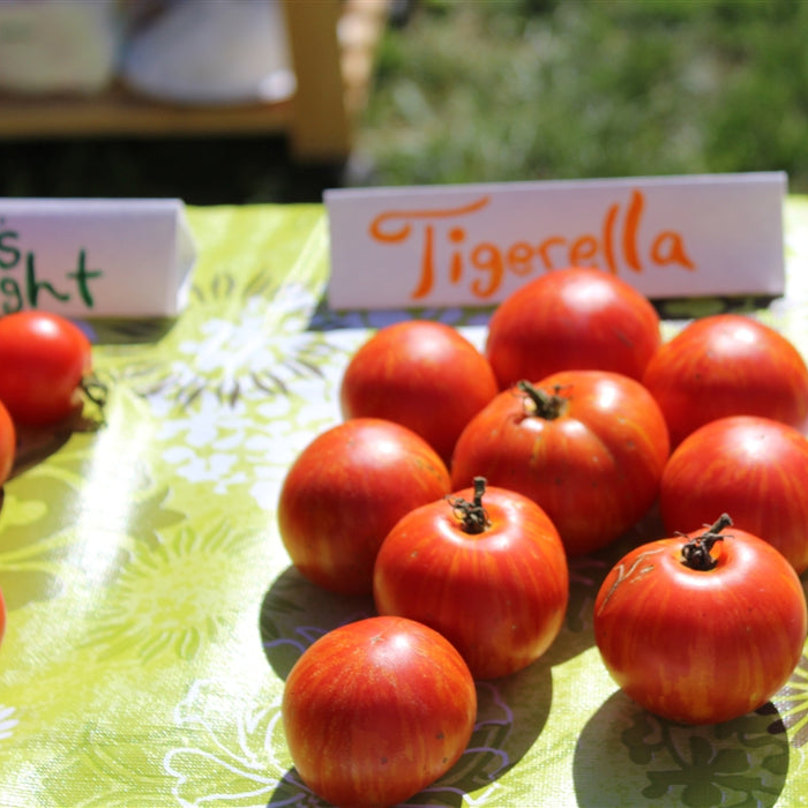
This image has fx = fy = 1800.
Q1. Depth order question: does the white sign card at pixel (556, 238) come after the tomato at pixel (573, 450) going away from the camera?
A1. yes

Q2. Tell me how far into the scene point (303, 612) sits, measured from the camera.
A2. approximately 49.5 cm

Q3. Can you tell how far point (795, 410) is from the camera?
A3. approximately 51.4 cm

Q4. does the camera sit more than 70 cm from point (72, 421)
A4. no

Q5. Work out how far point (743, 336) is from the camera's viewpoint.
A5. approximately 51.4 cm

